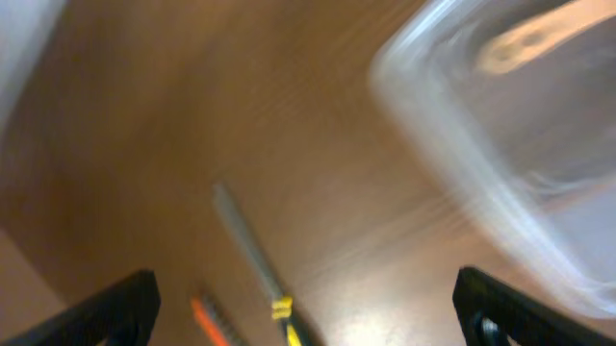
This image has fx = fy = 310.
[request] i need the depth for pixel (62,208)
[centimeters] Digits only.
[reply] 46
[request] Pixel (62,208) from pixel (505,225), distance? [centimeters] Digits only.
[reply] 57
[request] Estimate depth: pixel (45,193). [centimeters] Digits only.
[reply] 46
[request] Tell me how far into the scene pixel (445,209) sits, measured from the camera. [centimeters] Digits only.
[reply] 27
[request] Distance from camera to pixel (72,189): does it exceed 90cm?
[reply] No.
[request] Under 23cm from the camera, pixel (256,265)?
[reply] No.
